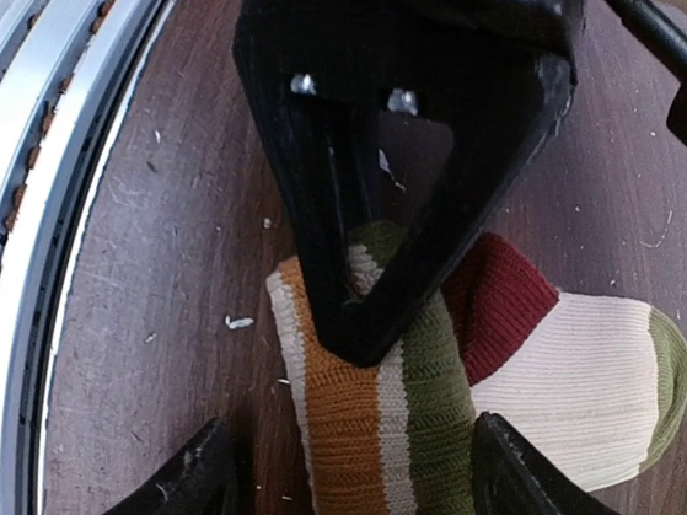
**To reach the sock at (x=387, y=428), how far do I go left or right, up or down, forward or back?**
It needs 1 centimetre right, 1 centimetre up and 0 centimetres back.

